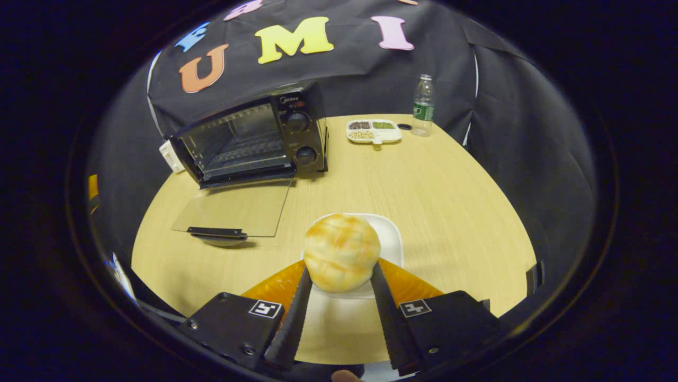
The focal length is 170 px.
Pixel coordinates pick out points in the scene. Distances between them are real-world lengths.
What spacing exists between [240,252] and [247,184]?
197 mm

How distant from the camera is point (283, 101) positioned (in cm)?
22.4

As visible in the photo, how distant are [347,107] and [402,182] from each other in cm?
58.4

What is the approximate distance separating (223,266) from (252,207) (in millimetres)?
149

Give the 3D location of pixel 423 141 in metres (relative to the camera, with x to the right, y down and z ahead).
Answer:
(0.236, -0.171, 0.414)

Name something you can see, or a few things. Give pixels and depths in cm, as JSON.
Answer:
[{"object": "divided snack tray", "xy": [373, 131], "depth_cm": 44.4}, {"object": "plastic bottle", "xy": [422, 105], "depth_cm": 36.0}, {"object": "white square plate", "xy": [389, 239], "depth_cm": 23.1}, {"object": "black electric oven", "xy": [255, 140], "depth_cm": 42.6}, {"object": "round golden bun", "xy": [341, 251], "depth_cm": 11.6}]

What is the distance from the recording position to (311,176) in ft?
1.181

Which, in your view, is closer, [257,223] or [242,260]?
[242,260]

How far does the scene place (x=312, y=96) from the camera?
10.58 inches

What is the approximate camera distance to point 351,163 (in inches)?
14.79

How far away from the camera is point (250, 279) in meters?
0.205

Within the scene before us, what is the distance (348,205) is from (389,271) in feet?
0.617

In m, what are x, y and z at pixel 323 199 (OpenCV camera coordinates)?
(-0.030, 0.009, 0.311)

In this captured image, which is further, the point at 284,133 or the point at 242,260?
the point at 284,133

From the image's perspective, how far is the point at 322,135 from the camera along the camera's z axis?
325mm

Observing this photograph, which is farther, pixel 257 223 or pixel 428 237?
pixel 257 223

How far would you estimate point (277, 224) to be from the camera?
28.0cm

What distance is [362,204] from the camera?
0.951 feet
